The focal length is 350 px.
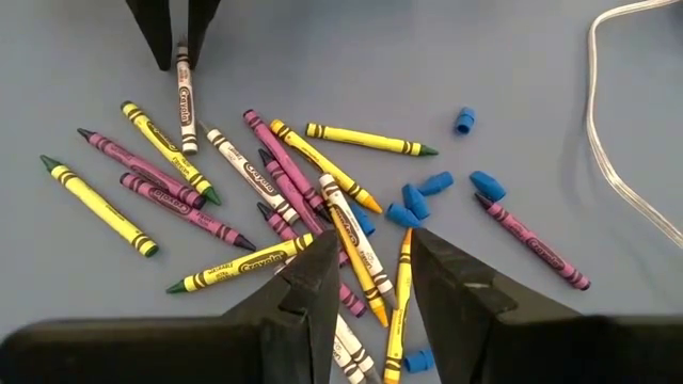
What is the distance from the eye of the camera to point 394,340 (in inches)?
7.83

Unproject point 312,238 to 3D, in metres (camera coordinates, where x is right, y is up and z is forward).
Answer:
(-0.016, -0.027, 0.201)

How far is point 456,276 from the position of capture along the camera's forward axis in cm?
7.3

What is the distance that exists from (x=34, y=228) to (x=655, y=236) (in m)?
0.403

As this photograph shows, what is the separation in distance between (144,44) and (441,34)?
0.723ft

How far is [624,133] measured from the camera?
0.870ft

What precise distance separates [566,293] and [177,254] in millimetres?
246

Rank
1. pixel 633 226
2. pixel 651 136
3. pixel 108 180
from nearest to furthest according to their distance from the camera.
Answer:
pixel 108 180 < pixel 633 226 < pixel 651 136

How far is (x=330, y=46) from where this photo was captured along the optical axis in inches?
10.15

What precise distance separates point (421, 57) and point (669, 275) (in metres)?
0.231

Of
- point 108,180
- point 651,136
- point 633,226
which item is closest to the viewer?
point 108,180

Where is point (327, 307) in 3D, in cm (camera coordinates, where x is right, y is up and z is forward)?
(-0.3, -2.6, 7.8)

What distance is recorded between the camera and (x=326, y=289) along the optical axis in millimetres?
75

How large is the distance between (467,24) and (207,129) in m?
0.219

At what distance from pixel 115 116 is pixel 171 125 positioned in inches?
1.41

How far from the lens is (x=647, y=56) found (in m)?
0.290

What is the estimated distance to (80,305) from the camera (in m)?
0.191

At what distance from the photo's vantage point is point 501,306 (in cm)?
6.1

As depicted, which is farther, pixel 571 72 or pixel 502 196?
pixel 571 72

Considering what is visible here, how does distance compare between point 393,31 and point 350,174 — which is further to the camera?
point 393,31

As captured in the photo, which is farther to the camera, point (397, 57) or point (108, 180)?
point (397, 57)

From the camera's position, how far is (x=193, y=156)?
0.222m

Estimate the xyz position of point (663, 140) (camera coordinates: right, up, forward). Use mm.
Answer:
(252, 40, 267)
